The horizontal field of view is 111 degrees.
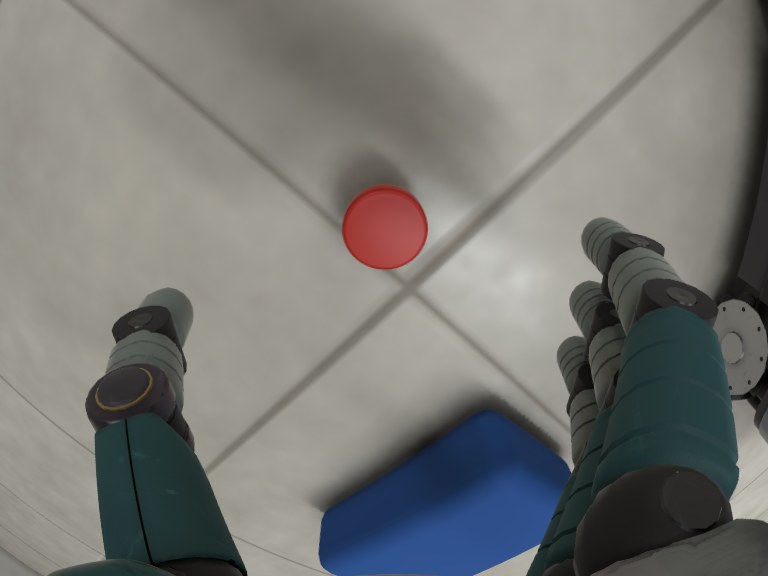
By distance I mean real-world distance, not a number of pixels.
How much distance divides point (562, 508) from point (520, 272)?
0.286 m

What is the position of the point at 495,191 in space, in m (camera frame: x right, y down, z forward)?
(0.102, -0.088, 0.345)

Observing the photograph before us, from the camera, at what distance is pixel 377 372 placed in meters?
0.434

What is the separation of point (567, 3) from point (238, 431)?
608mm

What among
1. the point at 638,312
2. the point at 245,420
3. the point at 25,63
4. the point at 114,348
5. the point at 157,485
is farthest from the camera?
the point at 245,420

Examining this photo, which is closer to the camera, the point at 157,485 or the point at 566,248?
the point at 157,485

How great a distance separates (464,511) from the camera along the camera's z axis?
380 mm

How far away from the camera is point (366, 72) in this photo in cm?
29.6

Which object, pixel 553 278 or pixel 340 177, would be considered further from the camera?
pixel 553 278

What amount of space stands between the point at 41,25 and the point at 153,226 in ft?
0.898

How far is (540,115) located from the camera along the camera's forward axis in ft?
1.025

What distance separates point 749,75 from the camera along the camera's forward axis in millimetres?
272

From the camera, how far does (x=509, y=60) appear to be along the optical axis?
0.291 meters

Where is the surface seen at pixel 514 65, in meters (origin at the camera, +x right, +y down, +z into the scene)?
(0.112, -0.192, 0.293)

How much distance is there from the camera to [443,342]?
0.418 meters

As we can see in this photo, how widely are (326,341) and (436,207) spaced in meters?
0.180

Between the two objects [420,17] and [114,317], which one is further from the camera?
[114,317]

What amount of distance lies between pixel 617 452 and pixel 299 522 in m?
0.669

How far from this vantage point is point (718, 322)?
1.281ft

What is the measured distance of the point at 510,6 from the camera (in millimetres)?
268

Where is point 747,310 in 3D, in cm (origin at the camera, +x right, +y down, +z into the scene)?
(43.9, 2.7, 33.7)

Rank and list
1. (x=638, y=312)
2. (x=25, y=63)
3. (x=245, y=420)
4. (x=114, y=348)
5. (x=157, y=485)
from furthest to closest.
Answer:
1. (x=245, y=420)
2. (x=25, y=63)
3. (x=114, y=348)
4. (x=638, y=312)
5. (x=157, y=485)

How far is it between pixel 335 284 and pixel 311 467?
0.954ft
